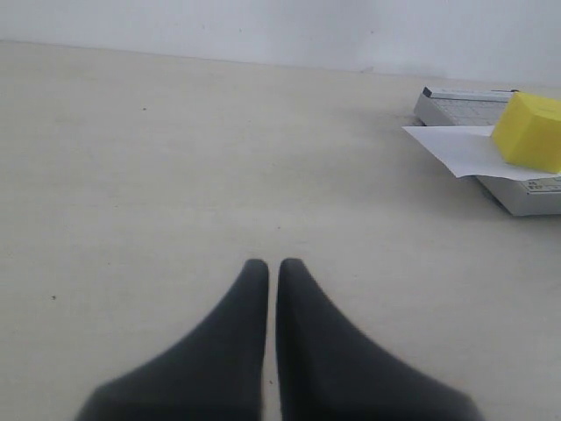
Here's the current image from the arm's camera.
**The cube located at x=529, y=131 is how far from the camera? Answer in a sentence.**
In this image, the depth of the cube located at x=529, y=131 is roughly 44.8 cm.

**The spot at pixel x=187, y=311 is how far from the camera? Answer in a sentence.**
In this image, the depth of the spot at pixel x=187, y=311 is roughly 29.8 cm.

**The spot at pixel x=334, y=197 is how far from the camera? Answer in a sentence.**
In this image, the depth of the spot at pixel x=334, y=197 is roughly 43.0 cm.

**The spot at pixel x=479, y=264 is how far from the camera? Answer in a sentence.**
In this image, the depth of the spot at pixel x=479, y=264 is roughly 38.9 cm.

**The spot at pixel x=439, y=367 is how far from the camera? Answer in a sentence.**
In this image, the depth of the spot at pixel x=439, y=367 is roughly 29.8 cm.

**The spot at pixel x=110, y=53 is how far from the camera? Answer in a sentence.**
In this image, the depth of the spot at pixel x=110, y=53 is roughly 61.2 cm.

